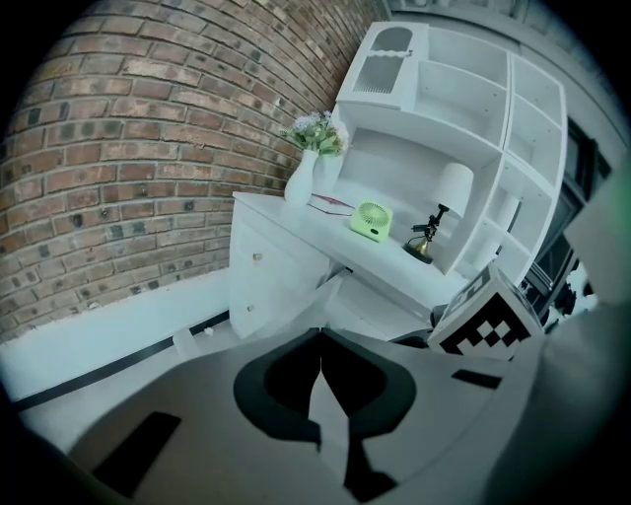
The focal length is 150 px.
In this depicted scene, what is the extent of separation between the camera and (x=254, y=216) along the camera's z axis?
1.306ft

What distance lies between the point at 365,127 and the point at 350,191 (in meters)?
0.39

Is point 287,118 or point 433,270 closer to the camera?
point 433,270

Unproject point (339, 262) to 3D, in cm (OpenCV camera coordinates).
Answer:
(4.2, 1.9, 29.7)

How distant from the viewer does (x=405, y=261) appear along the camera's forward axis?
40.6 centimetres

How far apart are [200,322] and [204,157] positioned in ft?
2.56

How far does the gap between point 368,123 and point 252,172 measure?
0.64 meters

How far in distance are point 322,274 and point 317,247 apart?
5.9cm

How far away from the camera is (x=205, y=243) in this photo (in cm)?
54.6

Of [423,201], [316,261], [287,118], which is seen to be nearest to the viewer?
[316,261]

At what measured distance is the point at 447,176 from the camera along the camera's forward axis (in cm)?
39.3

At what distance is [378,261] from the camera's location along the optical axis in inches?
12.50

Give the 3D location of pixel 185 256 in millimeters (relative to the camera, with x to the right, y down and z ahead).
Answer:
(-543, 15, 494)

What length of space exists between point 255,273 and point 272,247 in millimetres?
133

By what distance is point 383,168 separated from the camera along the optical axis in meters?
0.72

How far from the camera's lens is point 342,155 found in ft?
2.49

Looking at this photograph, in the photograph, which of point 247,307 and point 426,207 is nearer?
point 247,307

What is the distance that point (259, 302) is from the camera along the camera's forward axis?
0.47m

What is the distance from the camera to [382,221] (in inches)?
19.21

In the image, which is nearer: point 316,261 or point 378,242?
point 316,261

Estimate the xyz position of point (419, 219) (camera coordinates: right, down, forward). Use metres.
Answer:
(0.533, -0.179, 0.693)

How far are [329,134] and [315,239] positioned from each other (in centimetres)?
42.1

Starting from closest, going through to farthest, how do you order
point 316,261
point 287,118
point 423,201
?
point 316,261 < point 287,118 < point 423,201
